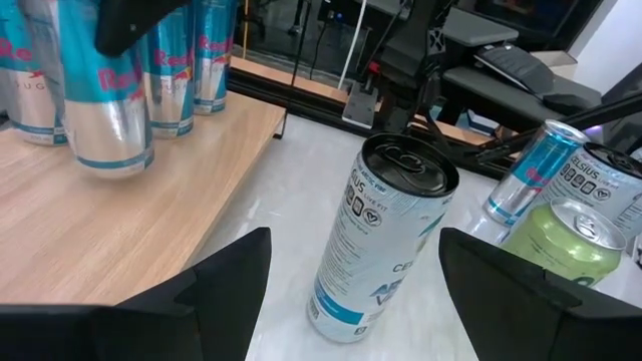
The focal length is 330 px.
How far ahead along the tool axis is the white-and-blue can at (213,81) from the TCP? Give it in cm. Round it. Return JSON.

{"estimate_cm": 25}

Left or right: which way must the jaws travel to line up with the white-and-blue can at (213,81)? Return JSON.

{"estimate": "left"}

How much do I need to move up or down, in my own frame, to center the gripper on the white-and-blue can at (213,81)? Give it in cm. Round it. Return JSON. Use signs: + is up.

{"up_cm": 4}

